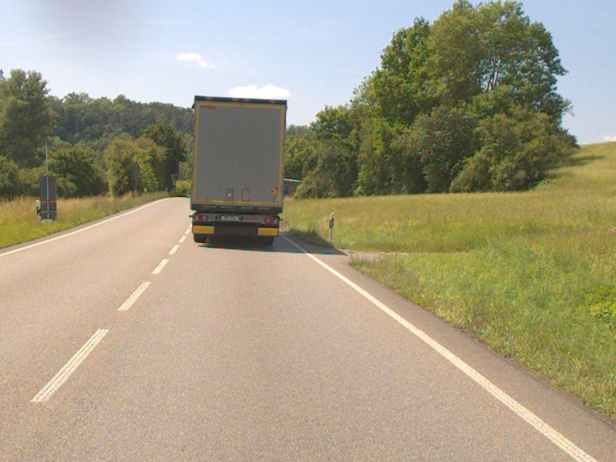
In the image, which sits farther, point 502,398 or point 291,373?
point 291,373

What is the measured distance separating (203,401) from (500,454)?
93.4 inches

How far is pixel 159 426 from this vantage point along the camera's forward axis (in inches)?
278

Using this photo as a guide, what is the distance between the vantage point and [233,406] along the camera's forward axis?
791cm

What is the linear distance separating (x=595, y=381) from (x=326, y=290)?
857 centimetres

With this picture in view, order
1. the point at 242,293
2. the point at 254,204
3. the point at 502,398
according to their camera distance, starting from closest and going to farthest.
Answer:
1. the point at 502,398
2. the point at 242,293
3. the point at 254,204

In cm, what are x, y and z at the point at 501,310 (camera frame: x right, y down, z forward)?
(250, 98, 1393)

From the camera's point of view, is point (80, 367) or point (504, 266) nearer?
point (80, 367)

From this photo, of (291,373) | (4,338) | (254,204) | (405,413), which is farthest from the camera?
(254,204)

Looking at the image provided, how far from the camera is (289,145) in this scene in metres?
29.0

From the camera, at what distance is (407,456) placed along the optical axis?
641 cm

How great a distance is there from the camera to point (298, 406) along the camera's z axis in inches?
310

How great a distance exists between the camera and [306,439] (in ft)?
22.2

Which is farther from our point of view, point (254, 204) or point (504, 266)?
point (254, 204)

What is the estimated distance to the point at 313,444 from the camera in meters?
6.65

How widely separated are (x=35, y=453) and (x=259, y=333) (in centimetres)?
573

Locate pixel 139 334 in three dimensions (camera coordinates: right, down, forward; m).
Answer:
(-1.83, 1.06, 11.52)

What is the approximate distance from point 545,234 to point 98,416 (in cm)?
2086

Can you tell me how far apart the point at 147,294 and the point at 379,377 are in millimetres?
7153

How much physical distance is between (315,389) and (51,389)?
2077 mm

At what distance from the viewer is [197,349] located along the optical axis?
34.5ft

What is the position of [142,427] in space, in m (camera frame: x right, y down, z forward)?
(-1.09, 1.24, 7.05)

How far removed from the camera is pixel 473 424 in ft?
24.2
